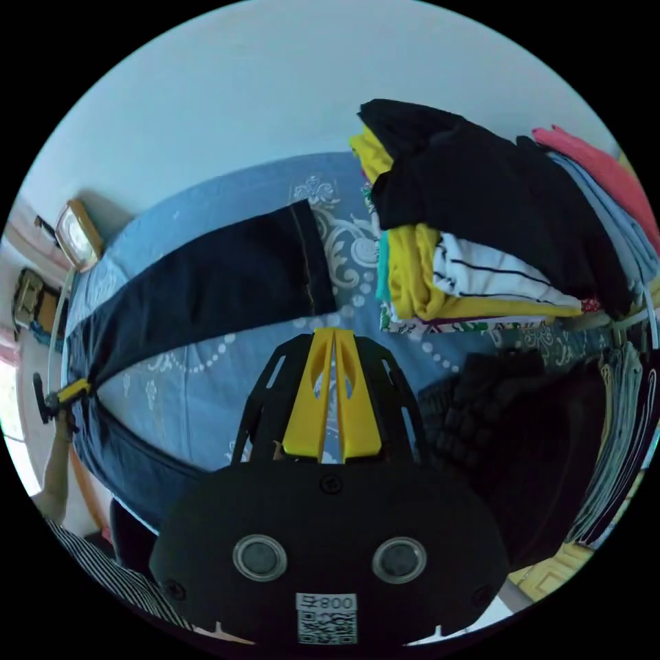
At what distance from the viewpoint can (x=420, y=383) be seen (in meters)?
0.237

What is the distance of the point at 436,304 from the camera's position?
147 mm

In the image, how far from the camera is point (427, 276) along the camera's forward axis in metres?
0.148

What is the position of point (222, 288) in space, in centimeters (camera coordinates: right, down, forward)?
(-18.8, -8.3, 29.3)

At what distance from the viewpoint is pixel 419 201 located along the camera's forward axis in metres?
0.122

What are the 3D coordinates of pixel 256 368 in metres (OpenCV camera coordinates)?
(-0.109, 0.044, 0.260)

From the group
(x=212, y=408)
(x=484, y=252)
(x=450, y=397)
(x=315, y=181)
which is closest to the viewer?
(x=484, y=252)

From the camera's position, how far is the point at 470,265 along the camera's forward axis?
12.7 cm

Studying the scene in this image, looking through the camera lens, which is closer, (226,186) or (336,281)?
(336,281)

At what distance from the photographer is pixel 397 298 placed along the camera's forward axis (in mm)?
181

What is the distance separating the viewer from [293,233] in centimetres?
30.5

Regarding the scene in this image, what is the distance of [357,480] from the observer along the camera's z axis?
46mm

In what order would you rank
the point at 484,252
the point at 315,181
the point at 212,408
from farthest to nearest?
1. the point at 315,181
2. the point at 212,408
3. the point at 484,252

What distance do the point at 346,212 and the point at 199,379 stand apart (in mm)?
384

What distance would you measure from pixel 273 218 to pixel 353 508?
1.316 feet

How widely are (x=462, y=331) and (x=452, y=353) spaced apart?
3.6 centimetres

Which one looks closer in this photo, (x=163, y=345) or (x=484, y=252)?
(x=484, y=252)

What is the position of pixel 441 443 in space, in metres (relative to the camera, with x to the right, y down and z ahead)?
(0.115, 0.113, 0.170)

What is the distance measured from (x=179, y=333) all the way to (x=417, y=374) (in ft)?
1.305

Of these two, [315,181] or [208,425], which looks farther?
[315,181]

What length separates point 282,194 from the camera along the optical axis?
0.345 metres

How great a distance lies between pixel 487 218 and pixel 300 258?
257mm

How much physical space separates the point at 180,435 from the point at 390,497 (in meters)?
0.365
